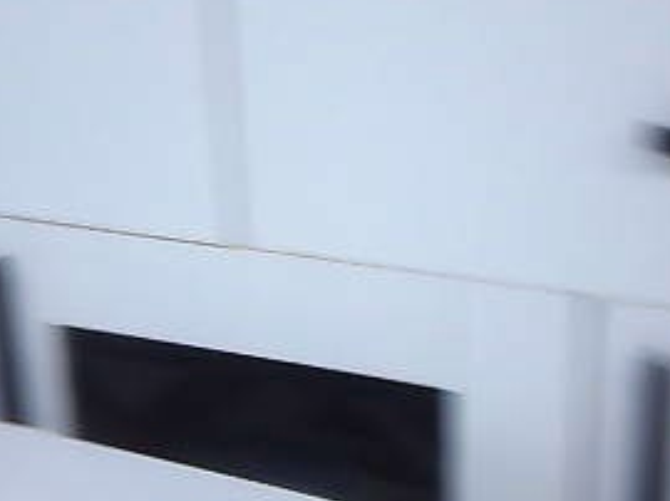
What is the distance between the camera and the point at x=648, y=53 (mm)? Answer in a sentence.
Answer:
The depth is 525 mm.
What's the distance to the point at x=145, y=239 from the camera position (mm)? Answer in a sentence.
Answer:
I'd estimate 670 mm.
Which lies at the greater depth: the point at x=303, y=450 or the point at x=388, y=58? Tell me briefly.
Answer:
The point at x=303, y=450.
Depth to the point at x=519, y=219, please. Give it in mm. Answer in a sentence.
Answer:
It's about 583 mm away.
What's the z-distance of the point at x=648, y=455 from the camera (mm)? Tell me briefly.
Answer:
Approximately 605 mm.
